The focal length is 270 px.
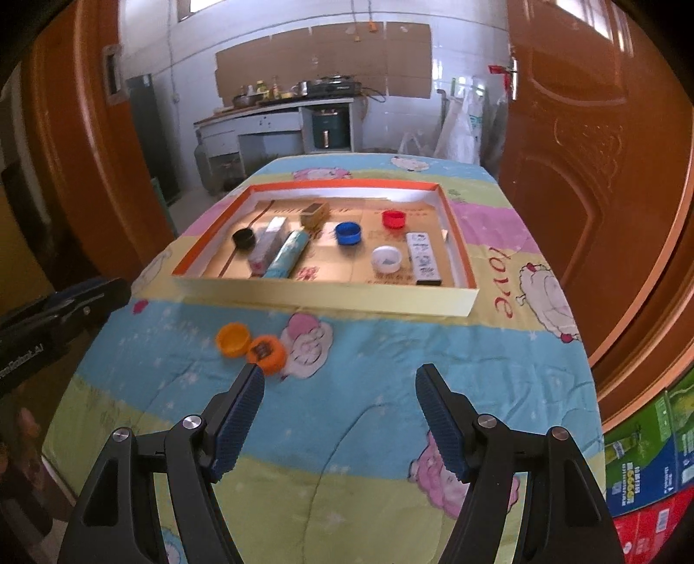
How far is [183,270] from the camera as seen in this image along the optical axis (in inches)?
10.30

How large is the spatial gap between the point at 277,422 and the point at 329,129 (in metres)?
1.82

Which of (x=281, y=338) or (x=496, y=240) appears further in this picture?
(x=496, y=240)

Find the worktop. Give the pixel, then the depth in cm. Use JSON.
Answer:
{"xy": [347, 434], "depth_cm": 15.9}

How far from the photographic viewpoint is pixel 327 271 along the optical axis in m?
0.27

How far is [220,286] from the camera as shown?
236 mm

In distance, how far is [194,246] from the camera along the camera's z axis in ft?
0.91

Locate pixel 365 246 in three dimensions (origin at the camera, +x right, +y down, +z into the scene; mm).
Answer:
(25, -57, 294)

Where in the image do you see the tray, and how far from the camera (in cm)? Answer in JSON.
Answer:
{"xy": [321, 295], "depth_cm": 22.6}

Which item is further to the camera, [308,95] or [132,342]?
[308,95]

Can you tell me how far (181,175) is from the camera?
233.2 centimetres

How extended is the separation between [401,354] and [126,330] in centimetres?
29.2

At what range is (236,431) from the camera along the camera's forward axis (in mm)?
77

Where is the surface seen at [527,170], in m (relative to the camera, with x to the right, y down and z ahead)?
(0.614, -0.419, 0.658)

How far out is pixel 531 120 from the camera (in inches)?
21.79

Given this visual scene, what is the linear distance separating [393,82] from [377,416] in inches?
85.70

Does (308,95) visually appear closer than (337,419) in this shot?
No

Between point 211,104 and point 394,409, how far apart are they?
9.081 ft

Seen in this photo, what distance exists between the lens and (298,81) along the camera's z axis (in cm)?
160.0
